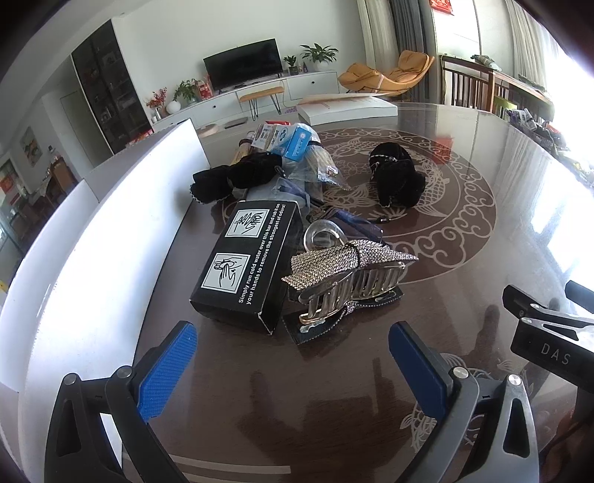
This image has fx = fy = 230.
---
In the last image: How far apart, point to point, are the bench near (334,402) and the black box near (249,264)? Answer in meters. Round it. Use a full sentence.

The bench near (334,402) and the black box near (249,264) are 0.11 meters apart.

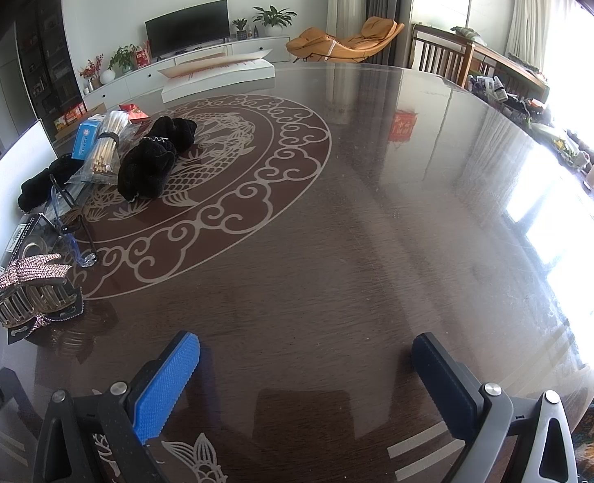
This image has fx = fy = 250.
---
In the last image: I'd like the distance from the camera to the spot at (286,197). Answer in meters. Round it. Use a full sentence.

The depth at the spot at (286,197) is 0.17 meters.

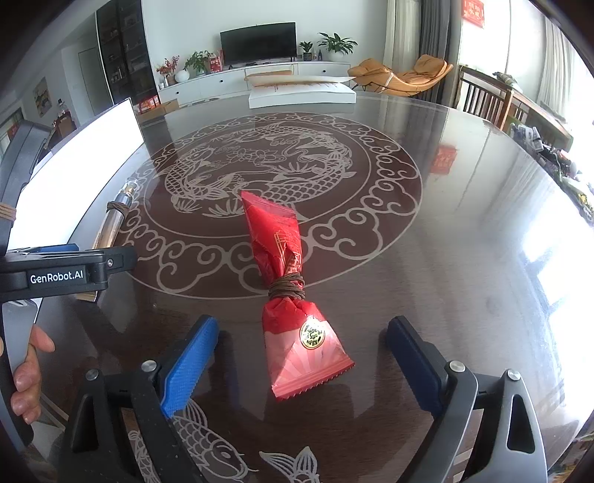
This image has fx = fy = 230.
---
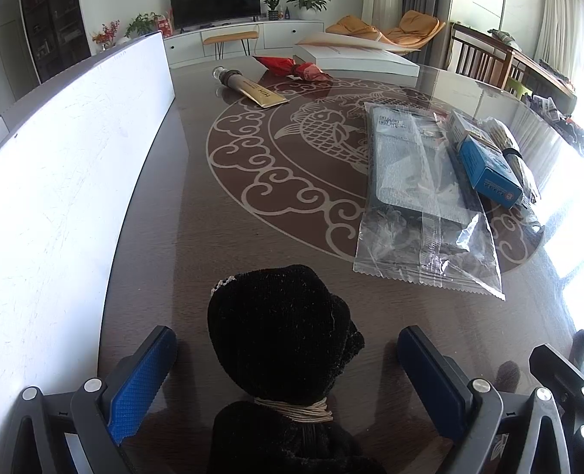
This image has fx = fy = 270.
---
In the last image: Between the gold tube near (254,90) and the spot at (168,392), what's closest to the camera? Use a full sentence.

Depth-wise, of the gold tube near (254,90) and the spot at (168,392), the nearer is the spot at (168,392).

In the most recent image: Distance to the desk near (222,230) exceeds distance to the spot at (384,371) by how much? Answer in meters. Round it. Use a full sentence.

The camera's distance to the desk near (222,230) is greater than its distance to the spot at (384,371) by 0.05 meters.

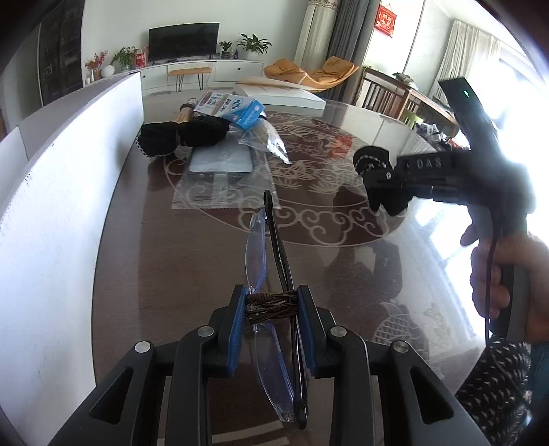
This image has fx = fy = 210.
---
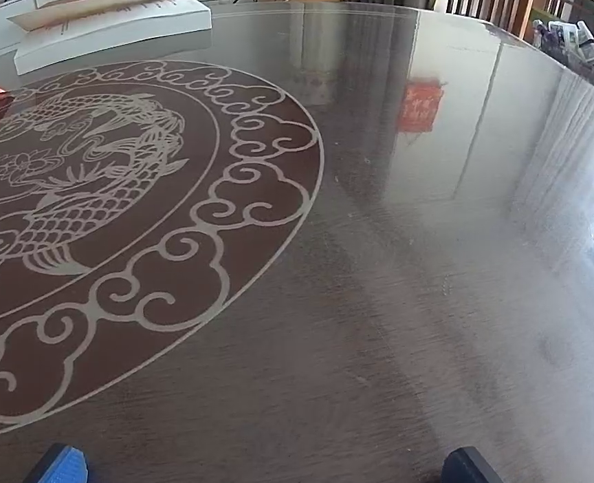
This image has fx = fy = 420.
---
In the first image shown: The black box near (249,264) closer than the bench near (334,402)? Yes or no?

No

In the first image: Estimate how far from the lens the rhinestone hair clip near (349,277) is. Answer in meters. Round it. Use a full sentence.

In camera coordinates, the rhinestone hair clip near (349,277) has a depth of 0.13 meters.

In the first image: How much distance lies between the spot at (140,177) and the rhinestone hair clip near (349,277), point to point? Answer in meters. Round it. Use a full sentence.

The actual distance between the spot at (140,177) and the rhinestone hair clip near (349,277) is close to 0.22 meters.

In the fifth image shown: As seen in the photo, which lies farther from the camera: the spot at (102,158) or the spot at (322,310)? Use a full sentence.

Measured from the camera, the farther of the spot at (102,158) and the spot at (322,310) is the spot at (102,158).

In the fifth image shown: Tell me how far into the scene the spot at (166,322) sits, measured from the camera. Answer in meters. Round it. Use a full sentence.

Measured from the camera, the spot at (166,322) is 0.12 meters away.

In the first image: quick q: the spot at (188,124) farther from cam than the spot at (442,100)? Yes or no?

No

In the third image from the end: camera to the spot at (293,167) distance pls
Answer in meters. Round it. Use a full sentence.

The distance from the camera to the spot at (293,167) is 0.19 meters.

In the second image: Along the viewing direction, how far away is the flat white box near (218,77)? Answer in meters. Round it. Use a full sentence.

Relative to the camera, the flat white box near (218,77) sits at a depth of 0.36 meters.

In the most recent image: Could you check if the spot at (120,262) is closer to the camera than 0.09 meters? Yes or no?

No

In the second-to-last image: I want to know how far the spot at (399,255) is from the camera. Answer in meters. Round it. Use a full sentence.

The camera is separated from the spot at (399,255) by 0.19 meters.

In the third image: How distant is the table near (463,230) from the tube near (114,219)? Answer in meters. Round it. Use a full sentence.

distance from the tube near (114,219) to the table near (463,230) is roughly 0.32 meters

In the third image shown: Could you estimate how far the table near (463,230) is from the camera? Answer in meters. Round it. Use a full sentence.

Seen from the camera, the table near (463,230) lies at a depth of 0.16 meters.

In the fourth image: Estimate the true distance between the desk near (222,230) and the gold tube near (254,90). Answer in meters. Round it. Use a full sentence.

The gold tube near (254,90) lies at a distance from the desk near (222,230) of about 0.20 meters.

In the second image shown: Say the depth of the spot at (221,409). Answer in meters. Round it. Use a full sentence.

The range from the camera to the spot at (221,409) is 0.09 meters.

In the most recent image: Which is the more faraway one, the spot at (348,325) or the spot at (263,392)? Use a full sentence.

In terms of distance to the camera, between the spot at (348,325) and the spot at (263,392) the larger belongs to the spot at (348,325).

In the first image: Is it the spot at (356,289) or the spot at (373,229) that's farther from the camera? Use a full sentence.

Measured from the camera, the farther of the spot at (356,289) and the spot at (373,229) is the spot at (373,229).

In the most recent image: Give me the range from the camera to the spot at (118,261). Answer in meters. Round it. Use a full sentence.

Judging by eye, the spot at (118,261) is 0.16 meters from the camera.

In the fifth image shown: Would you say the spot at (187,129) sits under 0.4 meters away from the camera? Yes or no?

Yes

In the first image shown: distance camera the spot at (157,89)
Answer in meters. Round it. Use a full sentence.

In camera coordinates, the spot at (157,89) has a depth of 1.98 meters.

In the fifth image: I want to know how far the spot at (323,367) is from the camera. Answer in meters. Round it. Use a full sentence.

The spot at (323,367) has a depth from the camera of 0.06 meters.

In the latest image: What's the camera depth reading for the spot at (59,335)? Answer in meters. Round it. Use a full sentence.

Relative to the camera, the spot at (59,335) sits at a depth of 0.13 meters.

